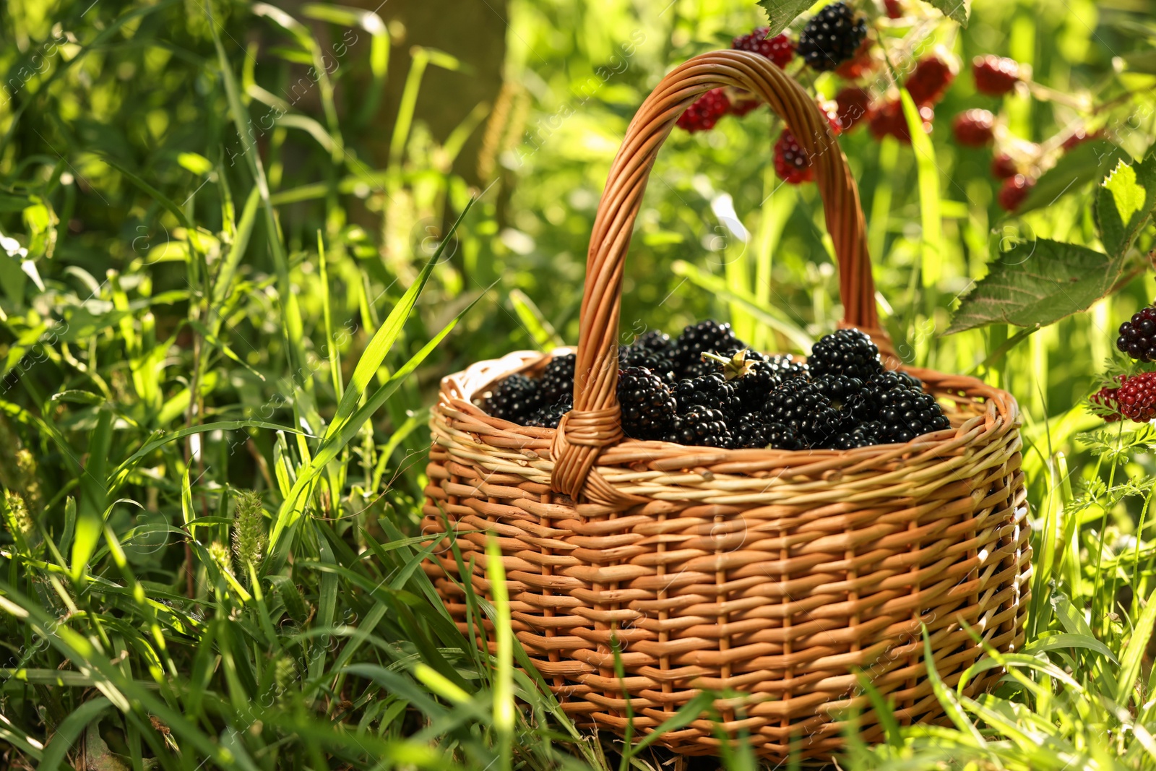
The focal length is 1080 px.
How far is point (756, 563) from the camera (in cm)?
33.1
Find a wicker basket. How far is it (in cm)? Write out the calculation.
Location: (735, 514)
Opposite edges: (504, 358), (984, 687)
Size in the image = √((984 − 504)² + (687 − 358)²) = 582 px
True size ≈ 18.3 cm
Depth = focal length × true size / size in the image = 1080 × 18.3 / 582 = 34.0 cm
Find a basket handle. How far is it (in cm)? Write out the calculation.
Location: (620, 225)
Opposite edges: (550, 481), (793, 82)
Size in the image = √((793 − 550)² + (481 − 82)²) = 467 px
True size ≈ 14.8 cm
Depth = focal length × true size / size in the image = 1080 × 14.8 / 467 = 34.2 cm
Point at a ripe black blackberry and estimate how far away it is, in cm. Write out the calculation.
Location: (748, 375)
Opposite edges: (704, 354), (770, 392)
Size in the image = √((770 − 704)² + (392 − 354)²) = 76 px
True size ≈ 2.9 cm
Depth = focal length × true size / size in the image = 1080 × 2.9 / 76 = 41.2 cm
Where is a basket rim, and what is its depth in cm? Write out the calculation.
Location: (717, 457)
Opposite edges: (430, 410), (1017, 429)
Size in the image = √((1017 − 430)² + (429 − 410)²) = 587 px
True size ≈ 19.4 cm
Depth = focal length × true size / size in the image = 1080 × 19.4 / 587 = 35.7 cm
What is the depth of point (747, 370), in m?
0.413
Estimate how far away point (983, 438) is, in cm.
34.5
